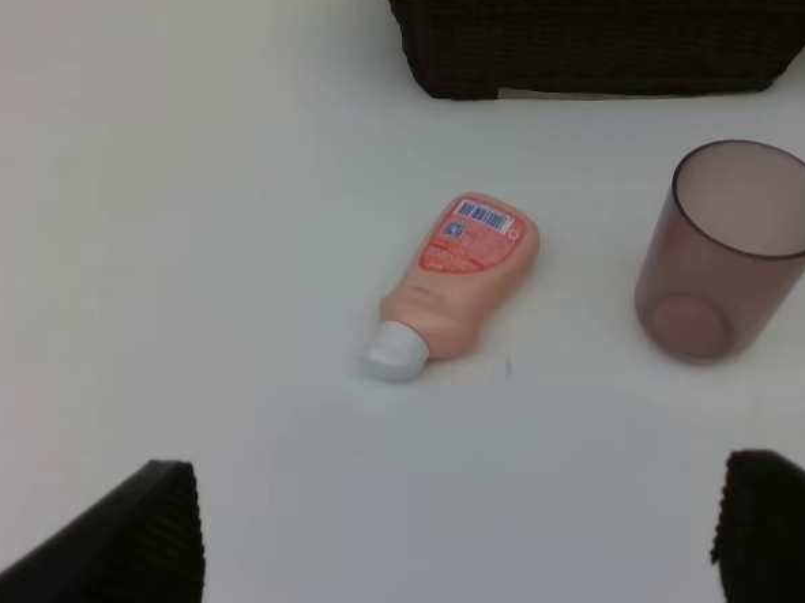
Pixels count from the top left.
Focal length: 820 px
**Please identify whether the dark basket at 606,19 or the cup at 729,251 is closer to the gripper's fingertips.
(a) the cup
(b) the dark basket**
a

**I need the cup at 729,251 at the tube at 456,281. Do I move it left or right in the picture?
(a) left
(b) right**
a

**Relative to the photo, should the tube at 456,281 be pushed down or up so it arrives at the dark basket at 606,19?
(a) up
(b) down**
a

